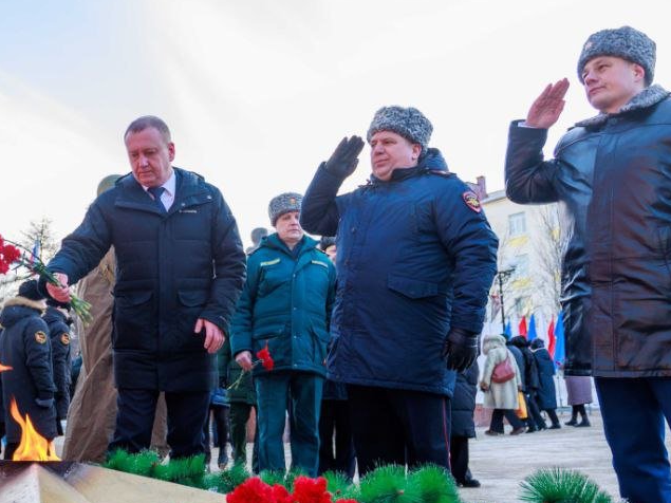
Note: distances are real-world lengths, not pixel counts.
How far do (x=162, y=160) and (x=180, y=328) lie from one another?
0.91 m

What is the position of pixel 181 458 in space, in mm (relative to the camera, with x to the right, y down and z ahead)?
(-796, 1061, 4342)

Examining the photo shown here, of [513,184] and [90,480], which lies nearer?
[90,480]

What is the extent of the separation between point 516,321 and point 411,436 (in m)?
44.1

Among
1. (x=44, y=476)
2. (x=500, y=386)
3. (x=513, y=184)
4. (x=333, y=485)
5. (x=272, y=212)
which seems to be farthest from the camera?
(x=500, y=386)

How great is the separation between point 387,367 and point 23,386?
4096 mm

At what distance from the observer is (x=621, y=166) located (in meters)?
3.25

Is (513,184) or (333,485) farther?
(513,184)

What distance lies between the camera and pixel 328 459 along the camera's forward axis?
6.47 metres

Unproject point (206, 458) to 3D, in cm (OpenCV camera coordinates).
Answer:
(-64, 102, 420)

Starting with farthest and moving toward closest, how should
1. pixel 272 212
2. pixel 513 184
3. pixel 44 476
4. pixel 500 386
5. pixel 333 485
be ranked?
pixel 500 386
pixel 272 212
pixel 513 184
pixel 333 485
pixel 44 476

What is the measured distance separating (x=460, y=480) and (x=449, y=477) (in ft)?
10.4

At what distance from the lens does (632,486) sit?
3193 millimetres

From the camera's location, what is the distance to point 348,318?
13.1 ft

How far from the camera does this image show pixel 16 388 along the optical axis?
6769 mm

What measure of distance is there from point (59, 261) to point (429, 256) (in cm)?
176

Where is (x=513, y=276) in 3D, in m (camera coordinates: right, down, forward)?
(10.68, 1.49, 52.79)

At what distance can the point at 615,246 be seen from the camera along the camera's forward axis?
320 cm

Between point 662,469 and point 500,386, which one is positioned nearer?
point 662,469

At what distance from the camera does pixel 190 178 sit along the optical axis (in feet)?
15.1

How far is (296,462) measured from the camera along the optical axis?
16.6ft

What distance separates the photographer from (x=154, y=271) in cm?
425

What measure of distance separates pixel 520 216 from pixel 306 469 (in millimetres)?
48843
